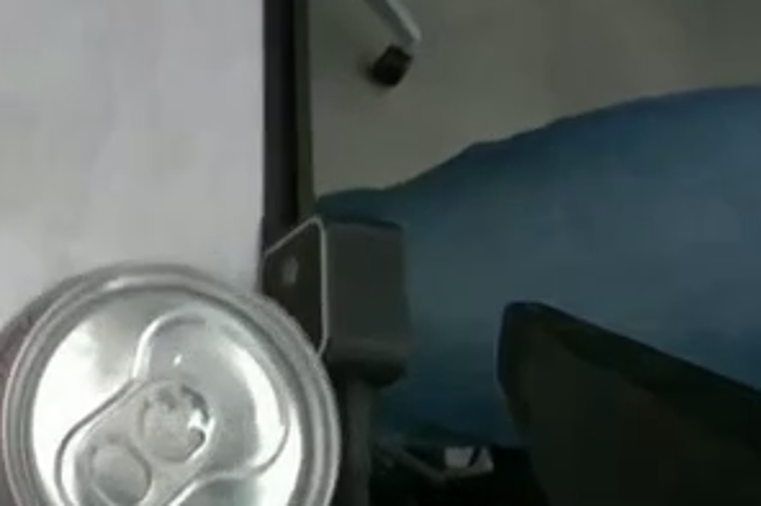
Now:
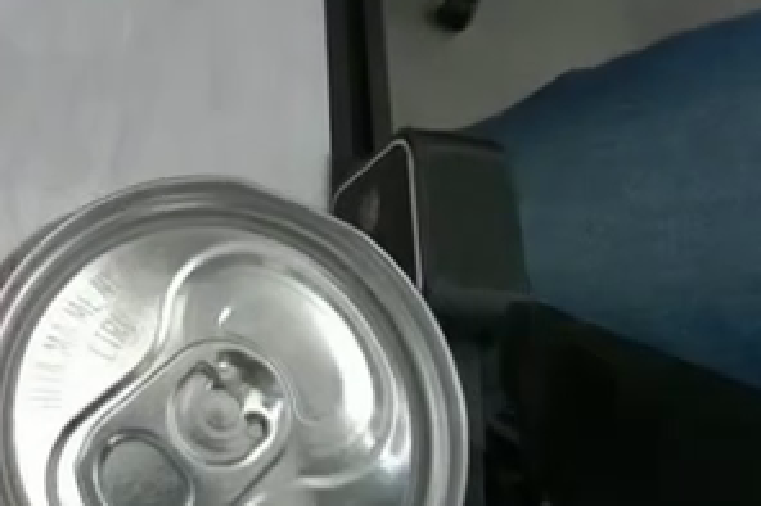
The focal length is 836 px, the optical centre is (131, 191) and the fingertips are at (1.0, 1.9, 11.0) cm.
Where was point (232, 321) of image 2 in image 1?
[183, 364]
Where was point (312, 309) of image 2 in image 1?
[239, 359]
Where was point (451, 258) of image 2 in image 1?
[351, 314]
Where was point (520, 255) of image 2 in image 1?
[406, 315]
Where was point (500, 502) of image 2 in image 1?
out of view
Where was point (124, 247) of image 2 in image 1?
[111, 308]
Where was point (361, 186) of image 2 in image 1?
[283, 252]
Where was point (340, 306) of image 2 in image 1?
[259, 359]
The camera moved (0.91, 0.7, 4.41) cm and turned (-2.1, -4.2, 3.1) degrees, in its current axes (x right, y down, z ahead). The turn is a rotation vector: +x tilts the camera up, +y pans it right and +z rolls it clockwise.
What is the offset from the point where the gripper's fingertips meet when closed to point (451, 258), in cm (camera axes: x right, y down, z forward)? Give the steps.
Same point in image 1: (351, 314)
Lens distortion: small
Corrected for the turn = (351, 314) rotated by (2.1, 4.2, -3.1) degrees = (422, 271)
Parallax in x = 422 - 451 = -29 px
Pixels from centre = 422 - 131 = 291 px
Depth = (focal length × move right - pixels from centre × move ahead) / parallax = (836 × 0.91 - 291 × 4.41) / (-29) = (760.76 - 1283.31) / (-29) = -522.55 / (-29) = 18.0 cm
Right of the camera = (x - centre x) × depth / focal length = (451 - 131) × 18.0 / 836 = 6.9 cm
Down from the camera = (y - centre y) × depth / focal length = (258 - 191) × 18.0 / 836 = 1.4 cm
Offset = (right, down, depth) - fingertips = (6.9, 1.4, 18.0) - (1.0, 1.9, 11.0) = (5.9, -0.5, 7.0) cm
If I closed now, would that point be between the fingertips? no
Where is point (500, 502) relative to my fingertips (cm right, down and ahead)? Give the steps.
Same point in image 1: out of view, so can't triangulate
Depth ≈ 19.0 cm
Right of the camera = (x - centre x) × depth / focal length = (500 - 131) × 19.0 / 836 = 8.4 cm
Down from the camera = (y - centre y) × depth / focal length = (502 - 191) × 19.0 / 836 = 7.1 cm
Offset = (right, down, depth) - fingertips = (8.4, 7.1, 19.0) - (1.0, 1.9, 11.0) = (7.4, 5.2, 8.0) cm
If I closed now, would that point be between the fingertips? no
